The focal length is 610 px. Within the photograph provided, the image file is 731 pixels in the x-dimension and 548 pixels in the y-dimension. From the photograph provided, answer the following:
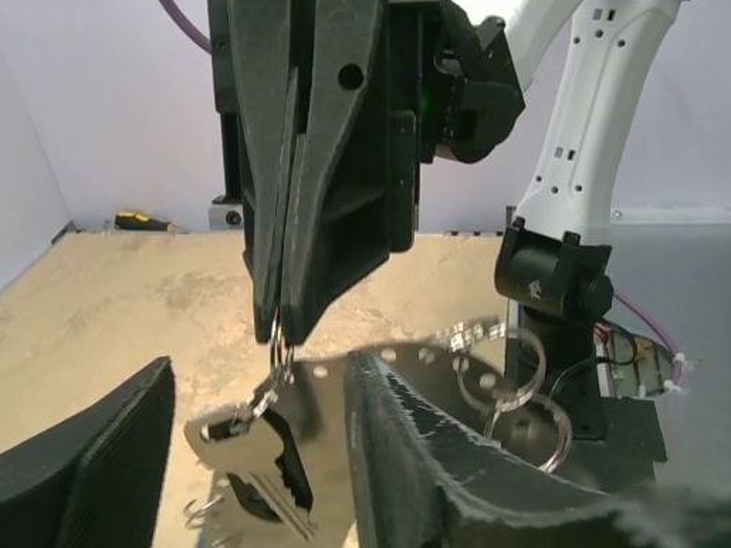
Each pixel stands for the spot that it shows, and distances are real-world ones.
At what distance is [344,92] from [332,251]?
0.047 meters

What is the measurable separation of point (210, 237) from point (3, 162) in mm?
344

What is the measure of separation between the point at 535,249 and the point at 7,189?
2.612 ft

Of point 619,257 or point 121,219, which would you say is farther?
point 121,219

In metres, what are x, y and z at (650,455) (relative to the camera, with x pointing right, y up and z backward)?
(0.225, -0.144, -0.512)

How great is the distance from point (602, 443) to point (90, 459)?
0.515 metres

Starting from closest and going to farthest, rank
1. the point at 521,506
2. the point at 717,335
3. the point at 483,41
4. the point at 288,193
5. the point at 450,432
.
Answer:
the point at 521,506
the point at 450,432
the point at 288,193
the point at 483,41
the point at 717,335

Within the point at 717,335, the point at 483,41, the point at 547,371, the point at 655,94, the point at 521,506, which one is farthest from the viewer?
the point at 655,94

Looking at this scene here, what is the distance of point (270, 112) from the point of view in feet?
0.582

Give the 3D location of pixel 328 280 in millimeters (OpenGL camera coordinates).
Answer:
(-11, -2, -179)

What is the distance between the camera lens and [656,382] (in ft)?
1.885

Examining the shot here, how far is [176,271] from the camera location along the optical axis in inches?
32.90

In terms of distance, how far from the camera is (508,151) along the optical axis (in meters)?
0.806

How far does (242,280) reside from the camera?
2.614 feet

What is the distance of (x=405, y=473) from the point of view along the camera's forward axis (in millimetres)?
89

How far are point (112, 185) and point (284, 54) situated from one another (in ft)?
2.935

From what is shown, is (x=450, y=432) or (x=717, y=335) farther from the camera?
(x=717, y=335)

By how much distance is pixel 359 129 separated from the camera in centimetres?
20.3

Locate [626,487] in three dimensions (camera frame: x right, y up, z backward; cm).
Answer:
(19.2, -15.9, -47.6)

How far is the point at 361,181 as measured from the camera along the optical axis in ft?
0.677

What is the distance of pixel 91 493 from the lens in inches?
3.14

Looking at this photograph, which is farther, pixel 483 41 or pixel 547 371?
pixel 547 371

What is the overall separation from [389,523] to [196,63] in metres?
0.829
